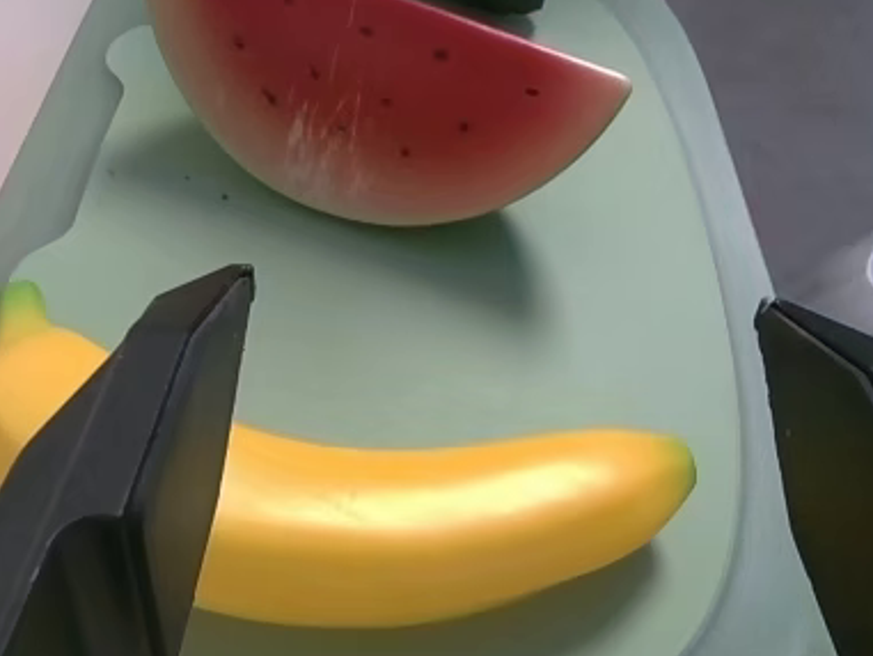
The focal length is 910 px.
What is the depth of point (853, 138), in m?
1.619
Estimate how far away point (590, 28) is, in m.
0.353
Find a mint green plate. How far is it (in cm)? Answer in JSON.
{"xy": [576, 308], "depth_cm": 25.8}
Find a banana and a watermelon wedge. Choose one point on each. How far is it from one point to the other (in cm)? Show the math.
Banana: at (331, 537), depth ≈ 17.2 cm
Watermelon wedge: at (381, 108), depth ≈ 23.9 cm
Gap in the image plane ≈ 9.3 cm
Depth gap = 23.9 − 17.2 = 6.7 cm
Total distance = √(gap in the image plane² + depth gap²) = √(9.3² + 6.7²) = 11.5 cm
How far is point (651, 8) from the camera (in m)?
0.370
